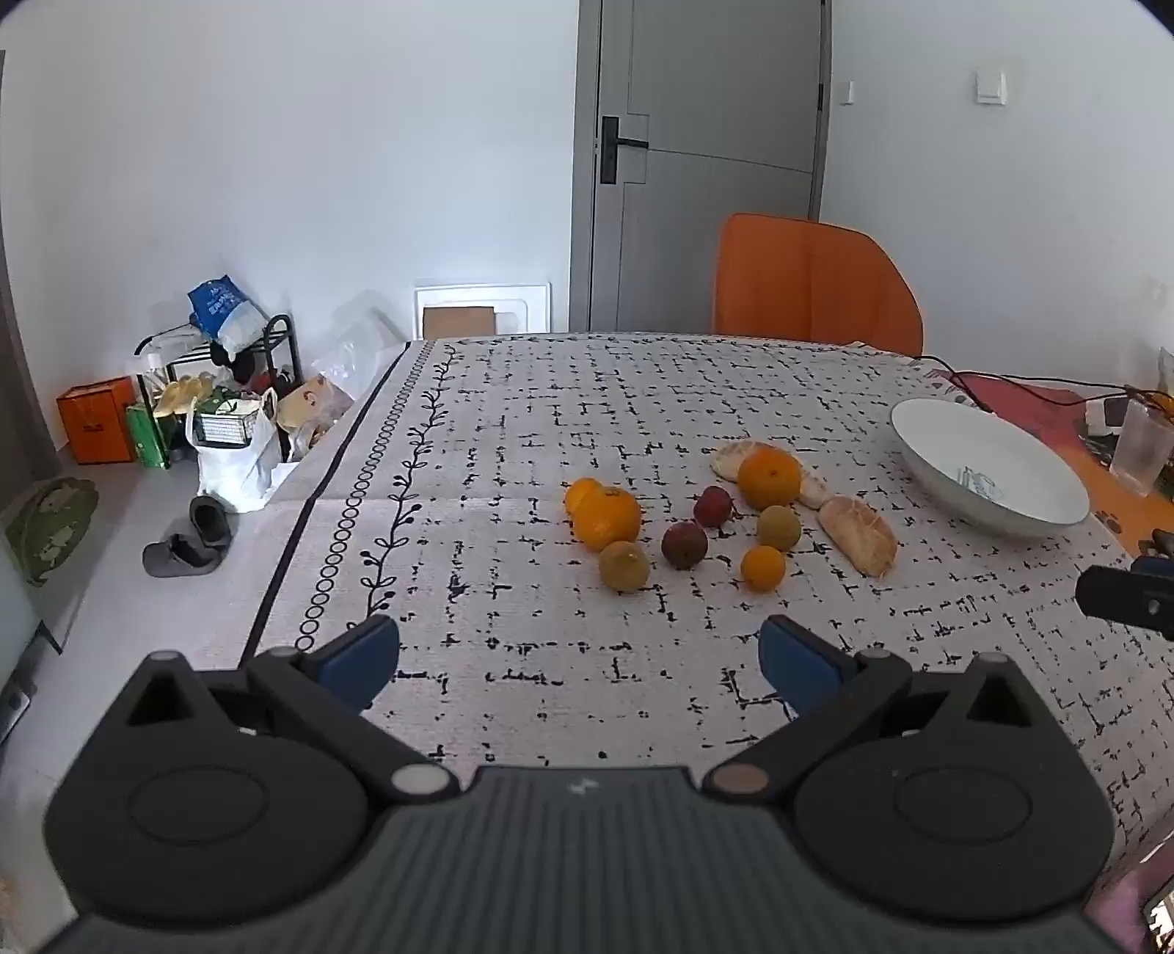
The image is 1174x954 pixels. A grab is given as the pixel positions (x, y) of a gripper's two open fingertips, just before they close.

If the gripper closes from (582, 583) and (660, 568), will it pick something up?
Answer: Yes

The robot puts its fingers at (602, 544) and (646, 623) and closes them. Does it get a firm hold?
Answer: No

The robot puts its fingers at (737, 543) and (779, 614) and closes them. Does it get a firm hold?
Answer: Yes

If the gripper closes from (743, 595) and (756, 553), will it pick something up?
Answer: Yes

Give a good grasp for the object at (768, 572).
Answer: [[718, 550], [806, 602]]

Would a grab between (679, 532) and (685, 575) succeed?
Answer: Yes

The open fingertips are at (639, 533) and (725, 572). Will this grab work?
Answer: No

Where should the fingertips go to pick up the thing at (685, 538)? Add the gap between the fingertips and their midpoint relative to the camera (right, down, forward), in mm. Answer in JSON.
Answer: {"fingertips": [[642, 552], [723, 557]], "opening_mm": 47, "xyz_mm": [56, 36, 305]}

